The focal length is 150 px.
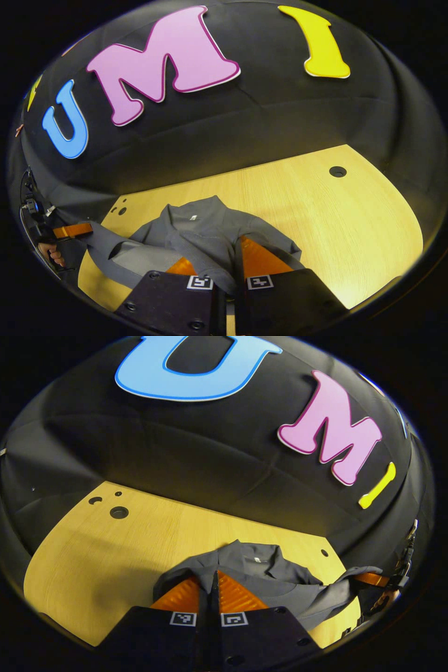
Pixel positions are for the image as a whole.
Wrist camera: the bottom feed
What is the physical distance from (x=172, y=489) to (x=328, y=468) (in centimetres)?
47.1

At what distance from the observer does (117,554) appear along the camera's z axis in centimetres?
24.1

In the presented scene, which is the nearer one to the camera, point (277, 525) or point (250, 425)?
point (250, 425)

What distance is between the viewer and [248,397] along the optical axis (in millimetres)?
226

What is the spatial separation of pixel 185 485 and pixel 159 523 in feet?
0.467

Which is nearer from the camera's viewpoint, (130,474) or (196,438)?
(196,438)

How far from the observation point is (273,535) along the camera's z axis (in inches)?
20.71

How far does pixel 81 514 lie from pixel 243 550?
472 mm

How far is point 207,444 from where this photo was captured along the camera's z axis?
308mm

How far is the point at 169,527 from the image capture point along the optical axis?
1.233 ft

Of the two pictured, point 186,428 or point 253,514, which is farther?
point 253,514

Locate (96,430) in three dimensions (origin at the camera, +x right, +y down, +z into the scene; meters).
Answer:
(-0.307, -0.215, 0.224)

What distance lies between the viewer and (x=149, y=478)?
0.382m

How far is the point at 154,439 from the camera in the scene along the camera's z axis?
28.3 cm

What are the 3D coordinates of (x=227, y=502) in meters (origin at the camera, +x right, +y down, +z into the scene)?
(0.011, -0.006, 0.460)

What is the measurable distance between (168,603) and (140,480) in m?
0.407

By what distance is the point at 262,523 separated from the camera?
557 mm
